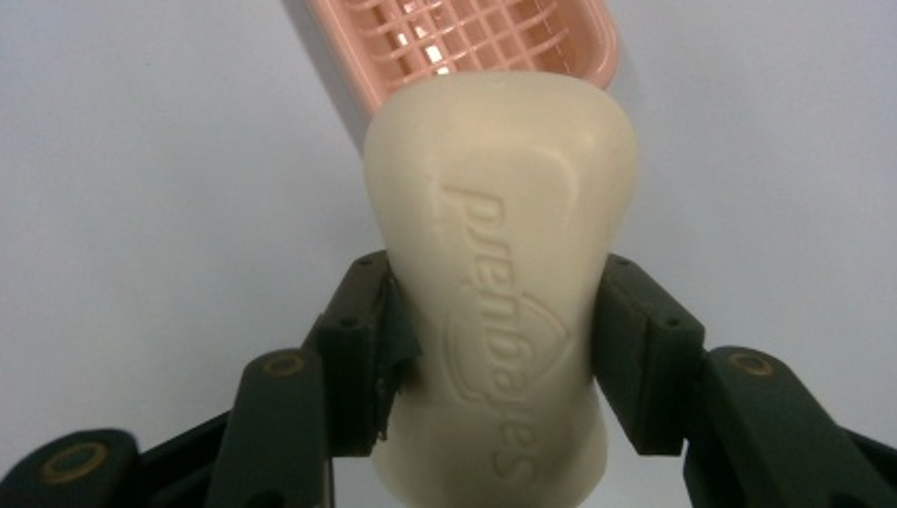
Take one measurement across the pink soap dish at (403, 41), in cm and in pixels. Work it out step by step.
Physical size ≈ 9.9 cm
Edge pixels: (339, 57), (616, 57)
Size in the image = 616 - 339 = 277 px
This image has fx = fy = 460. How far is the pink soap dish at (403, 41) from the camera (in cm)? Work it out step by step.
Distance from the camera = focal length · physical size / size in the image = 460 · 9.9 / 277 = 16.4 cm
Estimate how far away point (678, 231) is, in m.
0.19
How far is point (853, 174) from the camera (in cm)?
19.7
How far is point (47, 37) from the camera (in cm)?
16.2
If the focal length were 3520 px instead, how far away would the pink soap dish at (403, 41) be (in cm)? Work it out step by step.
Distance from the camera = focal length · physical size / size in the image = 3520 · 9.9 / 277 = 125.8 cm
